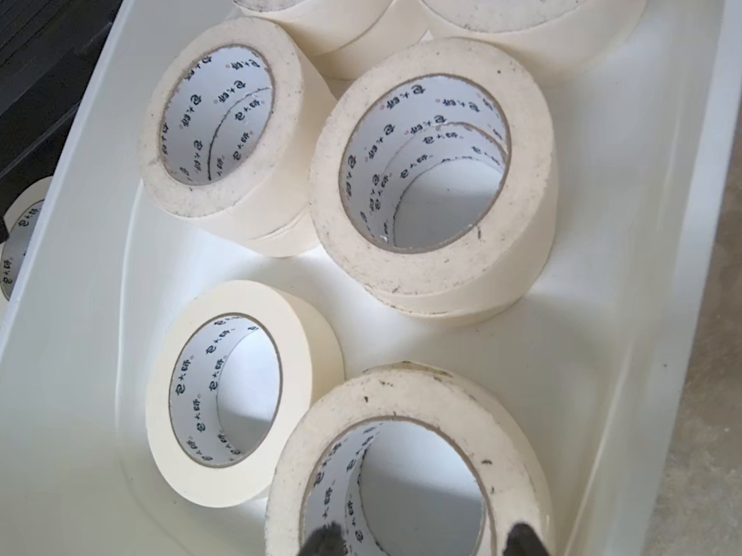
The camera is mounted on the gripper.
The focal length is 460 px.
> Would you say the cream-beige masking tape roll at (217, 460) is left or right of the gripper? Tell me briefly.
Left, I think.
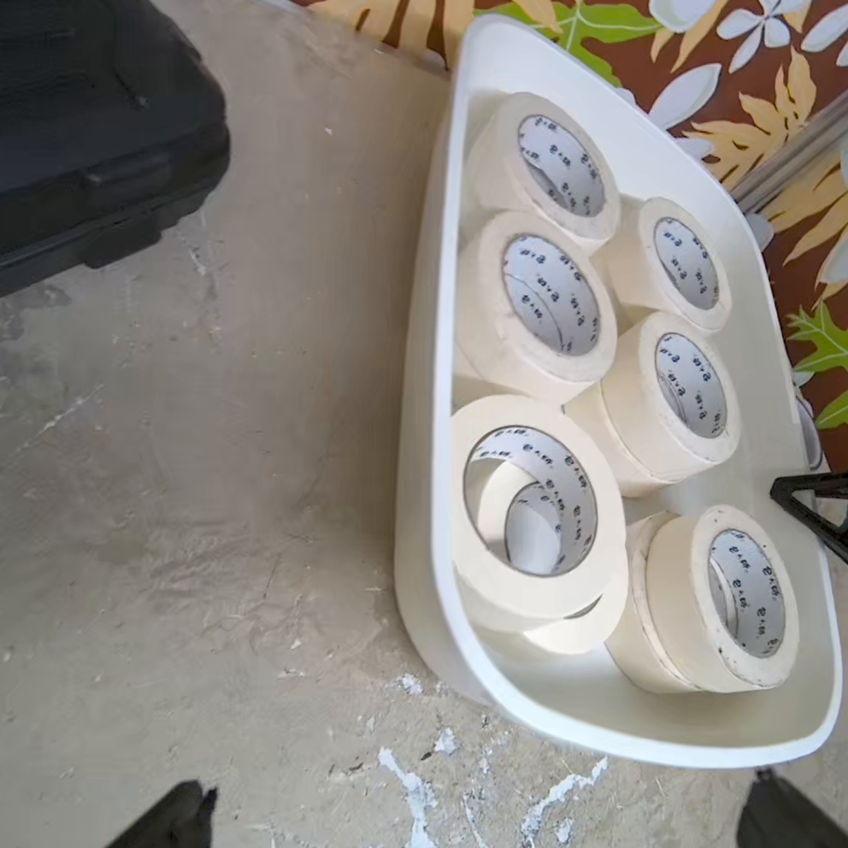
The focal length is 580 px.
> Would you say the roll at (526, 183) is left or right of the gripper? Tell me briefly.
Right, I think.
